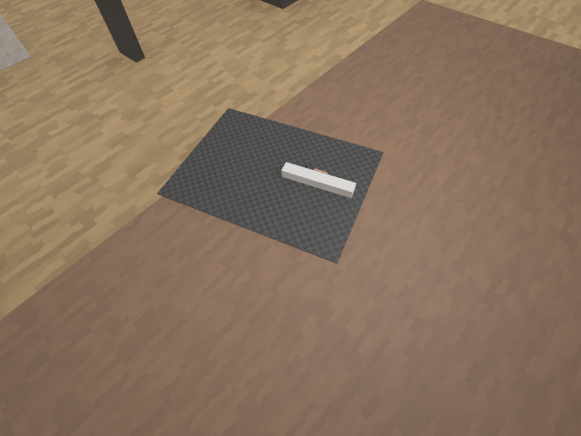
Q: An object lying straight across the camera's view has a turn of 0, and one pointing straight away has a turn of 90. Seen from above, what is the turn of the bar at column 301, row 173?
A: 24°
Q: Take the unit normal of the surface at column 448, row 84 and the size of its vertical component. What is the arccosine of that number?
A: 0°
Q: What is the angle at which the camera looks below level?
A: 57°
